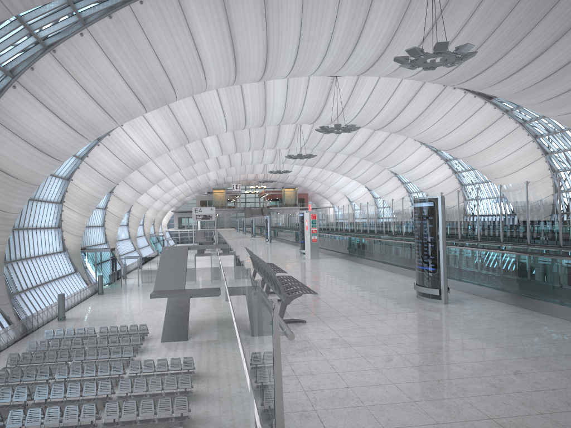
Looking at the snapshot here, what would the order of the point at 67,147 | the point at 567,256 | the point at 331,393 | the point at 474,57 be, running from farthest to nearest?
the point at 474,57
the point at 67,147
the point at 567,256
the point at 331,393

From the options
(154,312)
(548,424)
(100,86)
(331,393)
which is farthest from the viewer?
(154,312)

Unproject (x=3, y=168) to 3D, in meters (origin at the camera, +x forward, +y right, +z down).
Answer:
(27.46, -15.65, -2.52)

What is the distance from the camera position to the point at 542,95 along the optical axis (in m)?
35.4

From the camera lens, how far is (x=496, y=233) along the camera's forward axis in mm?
11544

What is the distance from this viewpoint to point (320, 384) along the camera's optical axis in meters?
4.58

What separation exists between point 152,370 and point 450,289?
47.0 feet

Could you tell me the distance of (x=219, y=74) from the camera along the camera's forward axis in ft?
102

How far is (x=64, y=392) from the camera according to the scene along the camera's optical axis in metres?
18.0

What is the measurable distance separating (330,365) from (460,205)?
9.18 m

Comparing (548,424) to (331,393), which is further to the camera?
(331,393)

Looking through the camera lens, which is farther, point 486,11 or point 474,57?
point 474,57

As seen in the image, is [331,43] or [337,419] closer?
[337,419]

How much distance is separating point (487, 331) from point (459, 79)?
33.1 meters

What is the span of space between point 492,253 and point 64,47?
908 inches

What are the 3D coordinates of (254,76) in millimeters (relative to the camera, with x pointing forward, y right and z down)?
(33180, -2077, -9223)

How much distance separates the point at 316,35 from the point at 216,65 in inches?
245

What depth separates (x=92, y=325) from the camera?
106 ft

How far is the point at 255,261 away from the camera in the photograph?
1100 centimetres

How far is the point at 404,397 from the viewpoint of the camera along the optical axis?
4179 mm

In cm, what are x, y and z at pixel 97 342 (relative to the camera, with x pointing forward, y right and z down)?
(2525, -958, 656)

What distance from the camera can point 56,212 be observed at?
43881 millimetres

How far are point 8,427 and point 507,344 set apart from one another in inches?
598
